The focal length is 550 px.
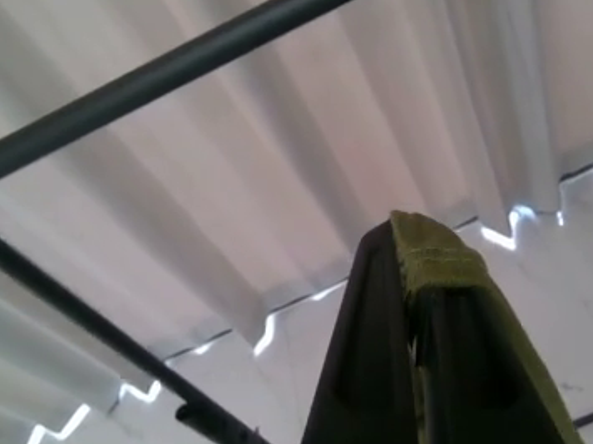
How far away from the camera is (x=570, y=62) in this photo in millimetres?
1279

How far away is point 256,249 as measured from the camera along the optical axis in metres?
1.570

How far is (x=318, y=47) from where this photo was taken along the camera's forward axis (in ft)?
3.886

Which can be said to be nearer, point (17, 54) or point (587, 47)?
point (17, 54)

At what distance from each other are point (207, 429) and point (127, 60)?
0.761 metres

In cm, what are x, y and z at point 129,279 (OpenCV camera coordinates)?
(-45.0, 16.1, 153.5)

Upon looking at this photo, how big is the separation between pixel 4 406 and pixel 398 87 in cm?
148.4

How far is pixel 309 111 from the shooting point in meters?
1.290

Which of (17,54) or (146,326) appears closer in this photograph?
(17,54)

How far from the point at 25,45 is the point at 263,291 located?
905mm

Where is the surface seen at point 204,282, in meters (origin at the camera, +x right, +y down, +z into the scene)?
(-0.246, 0.170, 1.521)

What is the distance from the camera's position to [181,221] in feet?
4.748

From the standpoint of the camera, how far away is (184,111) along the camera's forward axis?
1.240 meters

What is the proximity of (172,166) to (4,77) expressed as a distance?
376mm

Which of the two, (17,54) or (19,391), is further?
(19,391)

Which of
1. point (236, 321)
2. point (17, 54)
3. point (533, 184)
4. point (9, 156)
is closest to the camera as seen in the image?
point (9, 156)

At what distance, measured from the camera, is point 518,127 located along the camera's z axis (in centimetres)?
133.0

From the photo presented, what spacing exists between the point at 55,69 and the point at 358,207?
78.2cm

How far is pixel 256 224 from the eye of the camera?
4.934ft

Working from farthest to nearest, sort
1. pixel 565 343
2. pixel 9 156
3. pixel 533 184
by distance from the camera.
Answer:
1. pixel 533 184
2. pixel 565 343
3. pixel 9 156

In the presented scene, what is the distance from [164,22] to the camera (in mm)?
1105

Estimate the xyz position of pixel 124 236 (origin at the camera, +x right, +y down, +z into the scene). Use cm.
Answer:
(-42.0, 3.8, 139.8)

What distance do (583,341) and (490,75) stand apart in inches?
26.78
